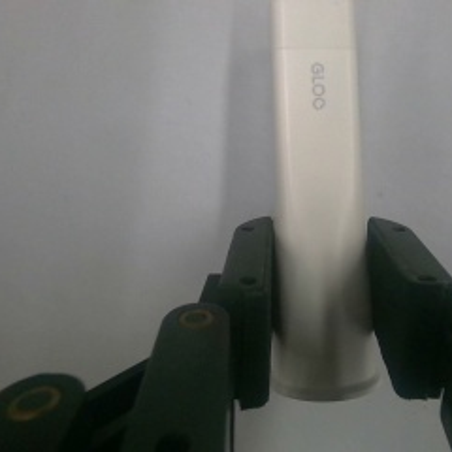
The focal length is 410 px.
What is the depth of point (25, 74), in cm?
11.0
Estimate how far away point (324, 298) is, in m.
0.086
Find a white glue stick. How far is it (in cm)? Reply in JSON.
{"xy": [321, 142], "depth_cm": 8.6}
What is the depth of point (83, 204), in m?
0.116
